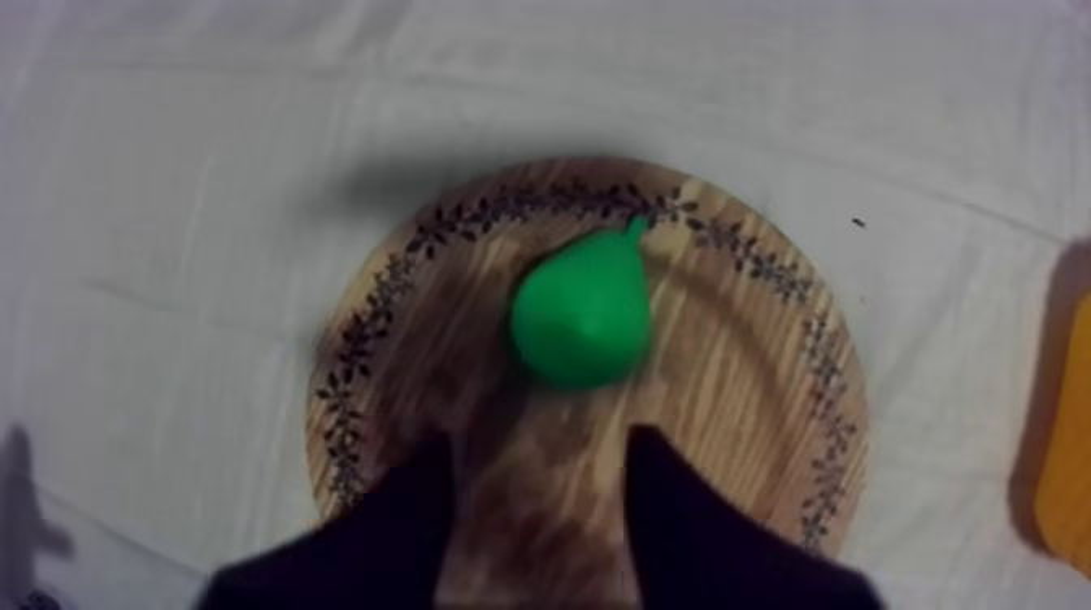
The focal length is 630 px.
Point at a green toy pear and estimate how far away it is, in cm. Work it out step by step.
Location: (580, 309)
Edges: (575, 240), (582, 388)
Apparent size = √((582 − 575)² + (388 − 240)²) = 148 px
Real size ≈ 6.9 cm
Distance = focal length × real size ÷ apparent size = 630 × 6.9 ÷ 148 = 29.4 cm
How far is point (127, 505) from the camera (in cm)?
33.3
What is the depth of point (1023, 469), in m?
0.324
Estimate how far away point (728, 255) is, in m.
0.322
